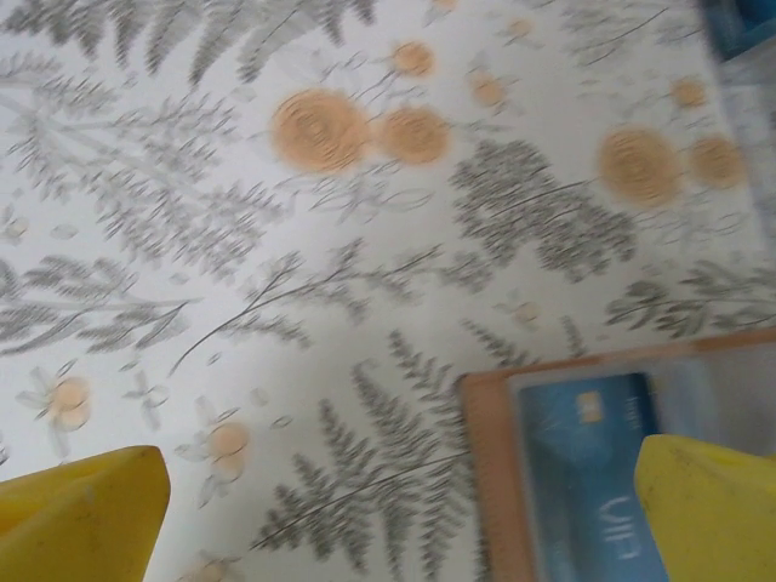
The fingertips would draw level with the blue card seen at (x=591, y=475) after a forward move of 5.7 centimetres.
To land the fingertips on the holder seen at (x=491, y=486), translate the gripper 3.5 centimetres right, 7.0 centimetres down and 5.7 centimetres forward.
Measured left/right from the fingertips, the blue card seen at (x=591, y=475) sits 7.1 centimetres right.
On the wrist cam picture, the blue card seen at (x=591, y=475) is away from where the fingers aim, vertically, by 6.5 centimetres down.
